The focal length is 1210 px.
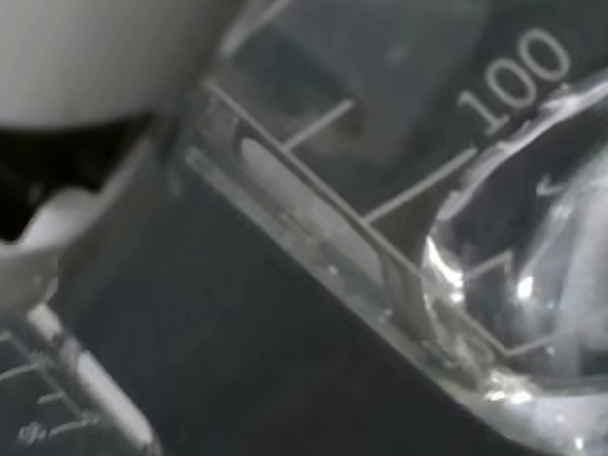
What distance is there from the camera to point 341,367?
0.243 metres

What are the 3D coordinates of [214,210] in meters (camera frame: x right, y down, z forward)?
(-0.025, -0.005, 0.334)

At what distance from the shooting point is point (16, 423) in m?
0.228

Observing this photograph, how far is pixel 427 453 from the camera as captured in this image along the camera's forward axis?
0.209m

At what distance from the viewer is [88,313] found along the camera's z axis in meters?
0.326

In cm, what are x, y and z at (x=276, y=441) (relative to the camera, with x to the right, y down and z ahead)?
(-0.5, 4.1, 23.5)

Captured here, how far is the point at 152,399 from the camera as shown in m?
0.273

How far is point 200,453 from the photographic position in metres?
0.245

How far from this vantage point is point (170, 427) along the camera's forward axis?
0.848 ft

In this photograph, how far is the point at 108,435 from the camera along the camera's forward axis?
230 mm

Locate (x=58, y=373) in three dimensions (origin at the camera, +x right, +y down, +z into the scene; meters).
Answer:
(-0.045, 0.027, 0.222)

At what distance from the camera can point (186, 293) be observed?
0.304 m

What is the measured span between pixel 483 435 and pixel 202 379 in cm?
8.1
